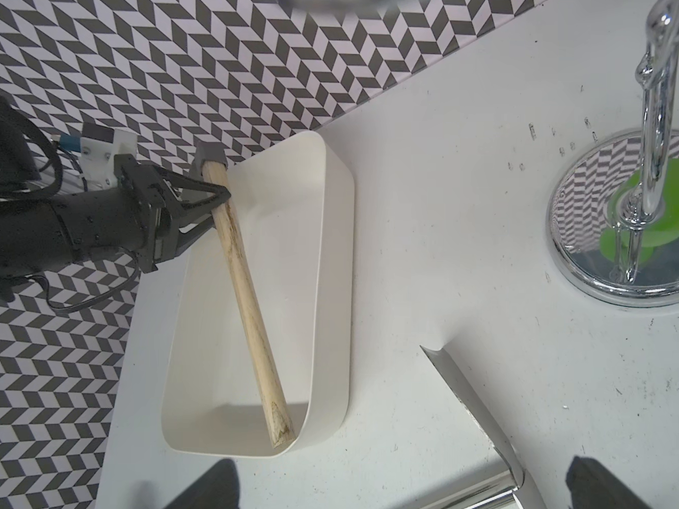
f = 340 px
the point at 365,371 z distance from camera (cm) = 37.0
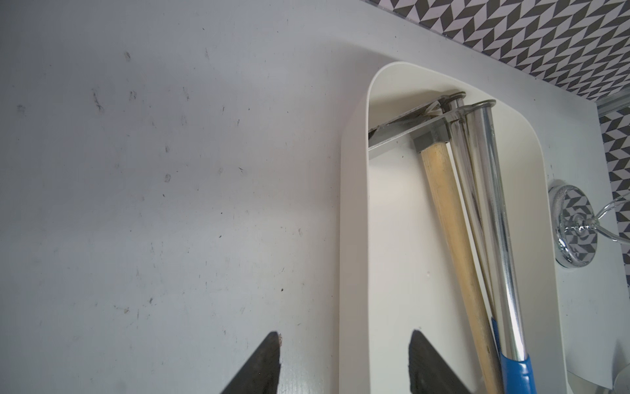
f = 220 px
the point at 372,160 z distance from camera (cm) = 27.7
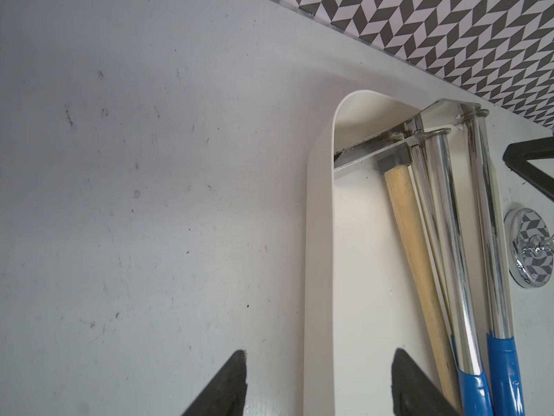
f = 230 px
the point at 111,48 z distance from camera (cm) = 23.9
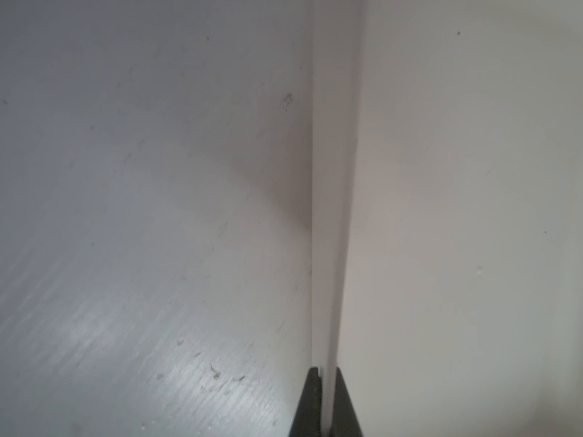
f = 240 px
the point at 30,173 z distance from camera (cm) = 11.1
